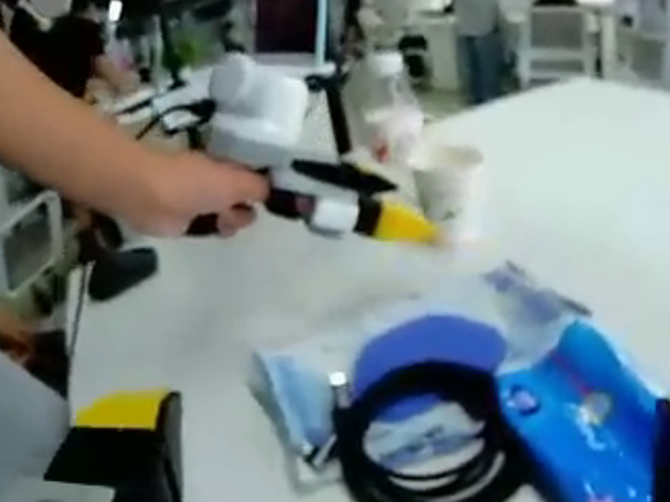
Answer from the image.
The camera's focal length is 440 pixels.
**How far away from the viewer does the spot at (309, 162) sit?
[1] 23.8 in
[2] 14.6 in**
2

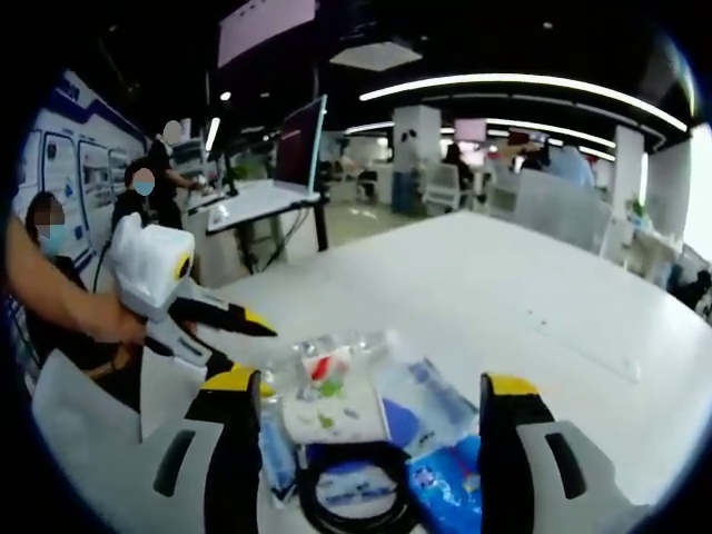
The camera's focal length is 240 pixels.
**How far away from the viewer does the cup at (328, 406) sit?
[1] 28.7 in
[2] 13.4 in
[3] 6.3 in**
3

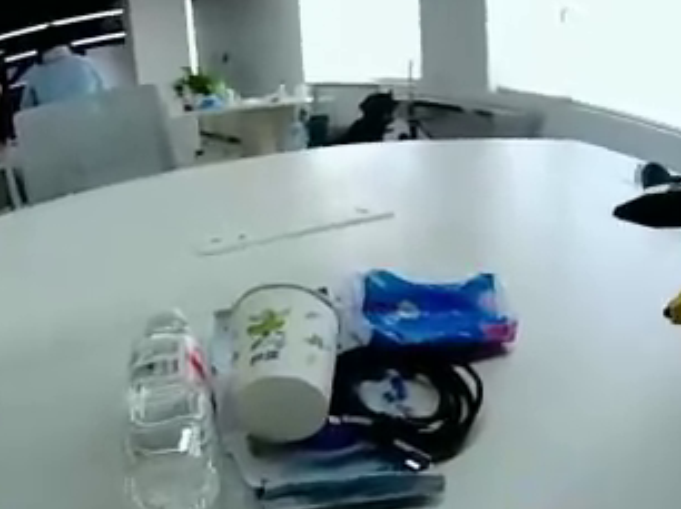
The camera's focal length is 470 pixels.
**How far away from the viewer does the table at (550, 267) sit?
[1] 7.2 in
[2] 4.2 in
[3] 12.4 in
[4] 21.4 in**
4

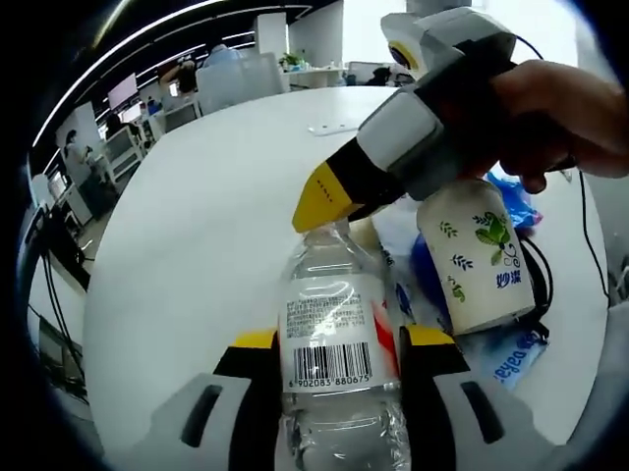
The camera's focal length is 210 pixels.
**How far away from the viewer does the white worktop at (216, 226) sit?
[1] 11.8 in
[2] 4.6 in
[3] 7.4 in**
3

